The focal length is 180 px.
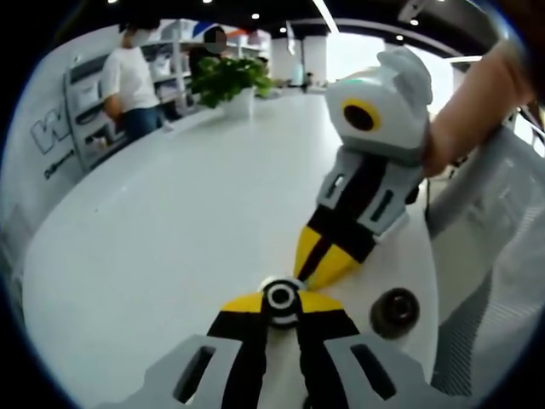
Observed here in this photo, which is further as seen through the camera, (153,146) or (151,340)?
(153,146)

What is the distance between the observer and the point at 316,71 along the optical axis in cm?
359.9

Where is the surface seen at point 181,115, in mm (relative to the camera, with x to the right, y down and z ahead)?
(-1218, -1184, 1821)

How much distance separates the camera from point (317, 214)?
6.08 inches

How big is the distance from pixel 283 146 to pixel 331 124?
25.2 cm

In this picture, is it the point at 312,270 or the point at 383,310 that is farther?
the point at 312,270

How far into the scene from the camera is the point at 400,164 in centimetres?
10.6

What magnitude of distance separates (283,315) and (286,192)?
17.0 cm

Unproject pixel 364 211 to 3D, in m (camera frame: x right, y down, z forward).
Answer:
(0.063, 0.002, 0.121)

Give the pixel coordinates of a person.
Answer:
(128,89)

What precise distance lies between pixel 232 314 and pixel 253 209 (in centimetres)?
16.3

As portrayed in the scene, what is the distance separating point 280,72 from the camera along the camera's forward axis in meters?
3.684

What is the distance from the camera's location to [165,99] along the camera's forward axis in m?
1.771

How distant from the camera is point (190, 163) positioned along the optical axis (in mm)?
363

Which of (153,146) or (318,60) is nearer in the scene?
(153,146)

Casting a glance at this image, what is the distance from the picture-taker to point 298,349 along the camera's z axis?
10.4cm

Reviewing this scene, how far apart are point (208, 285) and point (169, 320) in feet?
0.177

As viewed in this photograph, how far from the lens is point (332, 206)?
5.64 inches

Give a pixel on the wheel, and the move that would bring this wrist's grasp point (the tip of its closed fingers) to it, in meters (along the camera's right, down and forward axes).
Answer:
(280,296), offset (-0.002, 0.006, 0.009)
